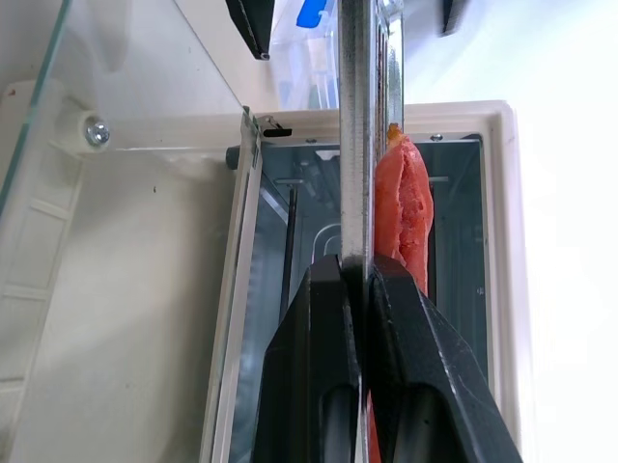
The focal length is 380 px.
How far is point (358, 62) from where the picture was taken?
73 millimetres

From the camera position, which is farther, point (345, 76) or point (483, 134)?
point (483, 134)

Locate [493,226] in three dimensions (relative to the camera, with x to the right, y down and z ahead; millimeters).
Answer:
(113, -3, 225)

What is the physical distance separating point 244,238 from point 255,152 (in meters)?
0.06

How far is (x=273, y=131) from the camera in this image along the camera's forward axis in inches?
9.87

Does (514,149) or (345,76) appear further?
(514,149)

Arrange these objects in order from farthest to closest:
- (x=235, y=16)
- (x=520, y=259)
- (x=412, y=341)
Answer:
(x=520, y=259), (x=235, y=16), (x=412, y=341)

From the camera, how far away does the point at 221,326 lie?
0.727ft

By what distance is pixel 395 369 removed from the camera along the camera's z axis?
2.34 inches

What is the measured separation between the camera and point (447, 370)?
0.06 metres

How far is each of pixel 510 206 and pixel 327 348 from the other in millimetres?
198

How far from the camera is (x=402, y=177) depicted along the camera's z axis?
0.10m

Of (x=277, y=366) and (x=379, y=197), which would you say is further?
(x=379, y=197)

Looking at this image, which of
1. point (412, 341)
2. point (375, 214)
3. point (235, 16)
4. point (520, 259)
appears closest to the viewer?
point (412, 341)

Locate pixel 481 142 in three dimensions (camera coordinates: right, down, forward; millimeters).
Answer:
(111, -56, 237)

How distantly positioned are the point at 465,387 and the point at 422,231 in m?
0.05

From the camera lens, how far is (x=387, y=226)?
9.2cm

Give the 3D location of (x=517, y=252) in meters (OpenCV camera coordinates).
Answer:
(0.121, 0.012, 0.215)

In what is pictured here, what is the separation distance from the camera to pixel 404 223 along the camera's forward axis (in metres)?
0.10

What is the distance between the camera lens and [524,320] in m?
0.21

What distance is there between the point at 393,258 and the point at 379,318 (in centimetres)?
2.5

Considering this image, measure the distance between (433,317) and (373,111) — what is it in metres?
0.04

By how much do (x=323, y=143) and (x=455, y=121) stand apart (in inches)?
3.38
